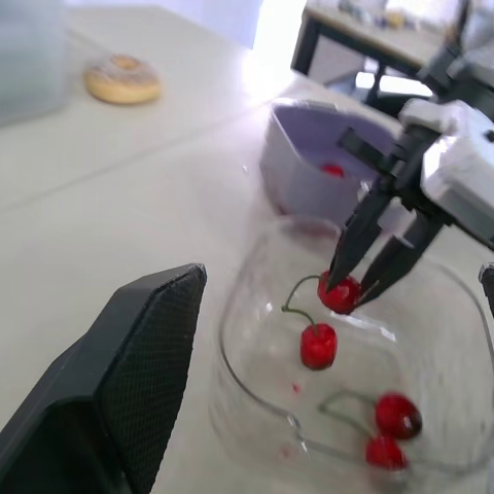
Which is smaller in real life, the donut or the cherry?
The cherry
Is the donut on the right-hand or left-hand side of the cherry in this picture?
Left
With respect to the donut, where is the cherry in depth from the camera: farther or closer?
Closer
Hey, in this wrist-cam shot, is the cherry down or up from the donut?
Down
